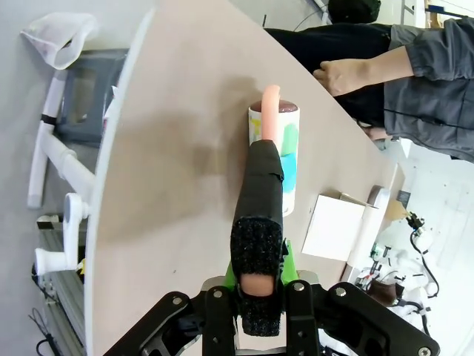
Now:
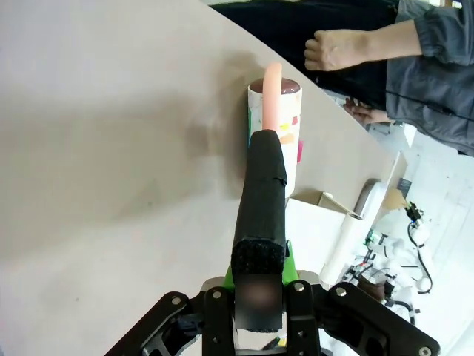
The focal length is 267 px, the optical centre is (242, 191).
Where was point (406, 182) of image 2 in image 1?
[405, 193]
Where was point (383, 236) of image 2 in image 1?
[386, 248]
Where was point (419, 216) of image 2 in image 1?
[421, 225]
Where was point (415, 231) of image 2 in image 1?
[417, 238]
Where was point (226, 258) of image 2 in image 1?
hidden
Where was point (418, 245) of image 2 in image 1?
[422, 251]
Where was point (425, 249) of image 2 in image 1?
[429, 255]
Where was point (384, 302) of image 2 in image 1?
[396, 302]
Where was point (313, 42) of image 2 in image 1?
[320, 72]
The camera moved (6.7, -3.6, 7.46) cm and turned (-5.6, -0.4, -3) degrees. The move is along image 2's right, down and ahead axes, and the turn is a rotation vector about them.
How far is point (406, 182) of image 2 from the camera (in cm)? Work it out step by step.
In image 1: (405, 193)
Lens distortion: too large to triangulate
Depth: about 247.8 cm
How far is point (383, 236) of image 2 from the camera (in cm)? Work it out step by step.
In image 1: (386, 248)
Lens distortion: too large to triangulate
Depth: about 271.9 cm
